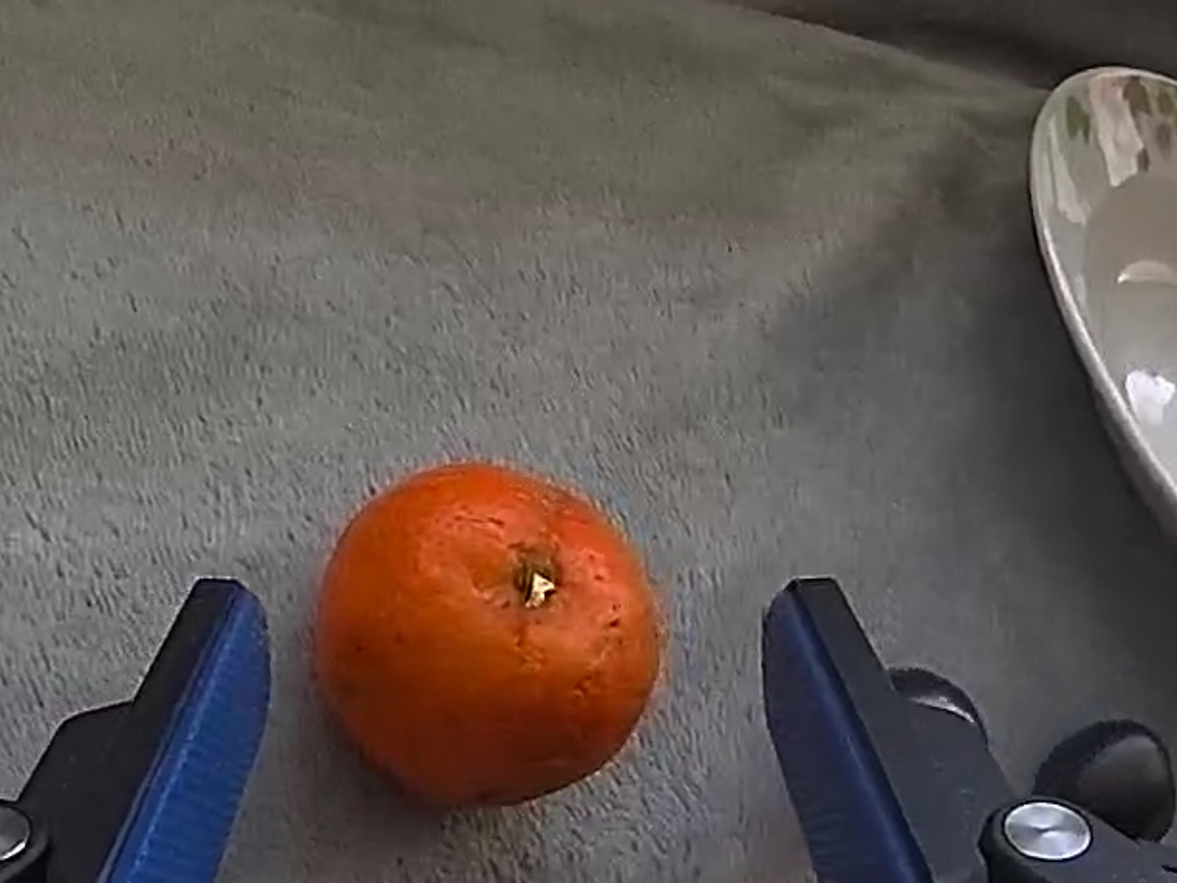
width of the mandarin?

4 centimetres

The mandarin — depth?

12 centimetres

